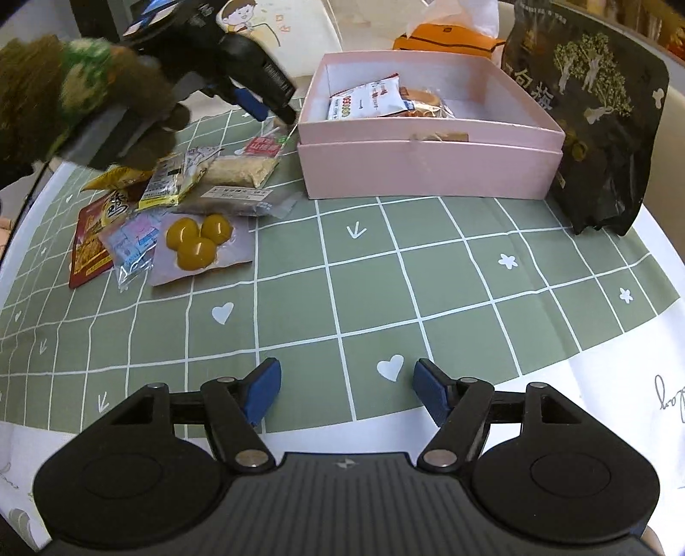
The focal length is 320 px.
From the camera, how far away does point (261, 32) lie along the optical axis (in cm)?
32.1

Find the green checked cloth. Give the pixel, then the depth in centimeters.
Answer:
(385, 278), 19.6 centimeters

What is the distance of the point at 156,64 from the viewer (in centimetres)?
14.8

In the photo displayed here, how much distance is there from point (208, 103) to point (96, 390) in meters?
0.396

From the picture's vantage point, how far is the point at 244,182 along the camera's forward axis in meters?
0.247

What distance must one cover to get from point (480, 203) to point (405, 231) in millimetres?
70

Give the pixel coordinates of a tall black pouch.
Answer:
(600, 116)

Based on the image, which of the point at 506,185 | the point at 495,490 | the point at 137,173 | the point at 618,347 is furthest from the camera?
the point at 137,173

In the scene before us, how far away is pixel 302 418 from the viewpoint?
154 mm

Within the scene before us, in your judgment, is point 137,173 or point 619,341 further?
point 137,173

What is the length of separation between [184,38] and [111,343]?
8.69 inches

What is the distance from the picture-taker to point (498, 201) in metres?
0.226

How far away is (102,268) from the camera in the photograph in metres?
0.226

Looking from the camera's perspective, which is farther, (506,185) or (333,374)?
(506,185)

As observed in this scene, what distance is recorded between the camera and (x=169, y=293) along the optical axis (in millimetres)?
204

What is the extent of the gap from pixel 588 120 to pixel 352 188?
0.653ft

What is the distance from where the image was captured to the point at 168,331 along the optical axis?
0.186m

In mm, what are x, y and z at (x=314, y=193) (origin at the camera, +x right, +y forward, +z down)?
(-25, 236, -74)

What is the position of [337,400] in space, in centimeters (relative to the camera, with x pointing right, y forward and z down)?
(-0.5, 15.8, 5.7)
